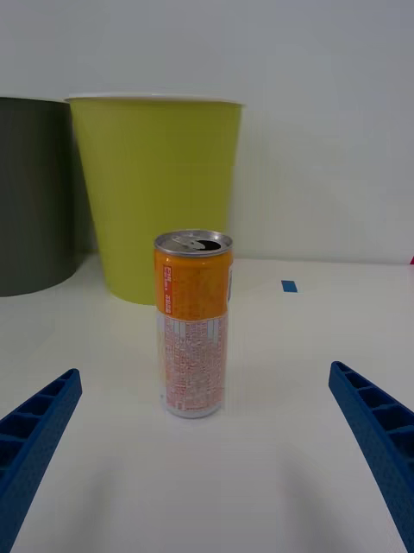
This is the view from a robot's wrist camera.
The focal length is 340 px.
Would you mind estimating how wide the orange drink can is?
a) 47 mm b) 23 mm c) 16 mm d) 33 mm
a)
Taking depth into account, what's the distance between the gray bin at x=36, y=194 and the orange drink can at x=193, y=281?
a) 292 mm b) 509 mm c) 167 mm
a)
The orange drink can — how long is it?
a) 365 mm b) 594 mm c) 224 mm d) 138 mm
d)
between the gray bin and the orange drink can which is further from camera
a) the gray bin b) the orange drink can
a)
